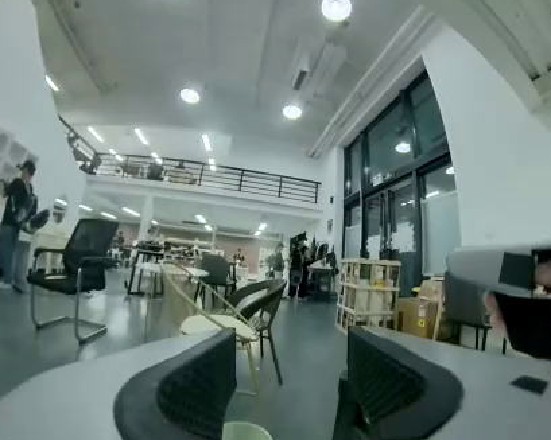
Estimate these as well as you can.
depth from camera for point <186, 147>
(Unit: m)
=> It's 6.452 meters away.
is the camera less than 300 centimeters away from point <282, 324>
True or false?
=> True.
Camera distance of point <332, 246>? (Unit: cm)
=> The camera is 513.5 centimeters from point <332, 246>.
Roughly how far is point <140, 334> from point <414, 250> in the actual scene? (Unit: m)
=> It comes to 3.658 meters.
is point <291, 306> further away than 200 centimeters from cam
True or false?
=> True.
